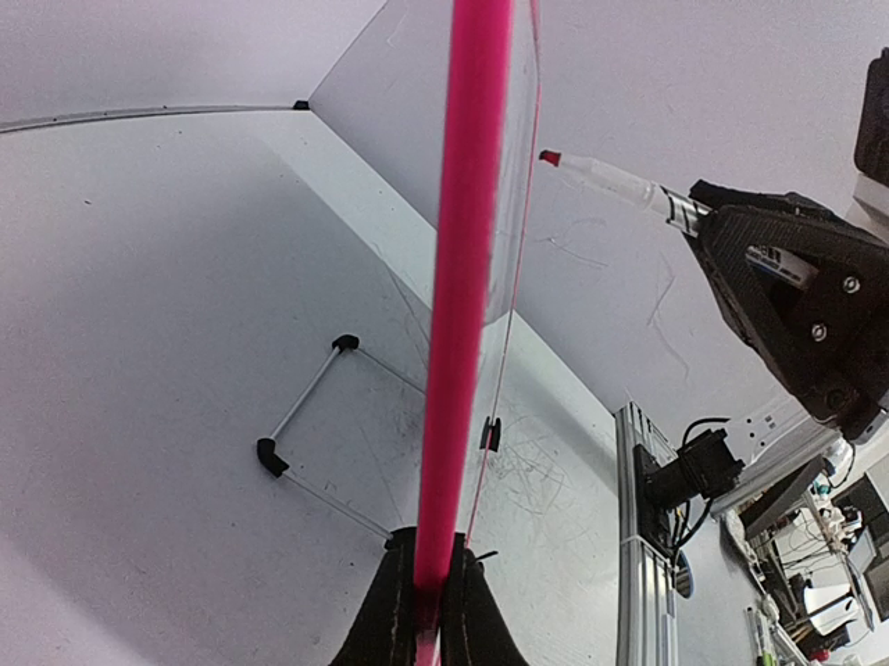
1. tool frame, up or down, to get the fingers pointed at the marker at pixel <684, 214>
To aim directly at the marker at pixel <684, 214>, the end effector must shift, in its own frame, up.
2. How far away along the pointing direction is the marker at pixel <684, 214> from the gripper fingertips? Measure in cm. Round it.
About 6 cm, forward only.
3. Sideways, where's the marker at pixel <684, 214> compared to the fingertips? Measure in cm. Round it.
7 cm to the right, more or less.
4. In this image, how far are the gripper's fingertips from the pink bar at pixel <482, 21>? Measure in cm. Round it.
The fingertips are 10 cm from the pink bar at pixel <482, 21>.
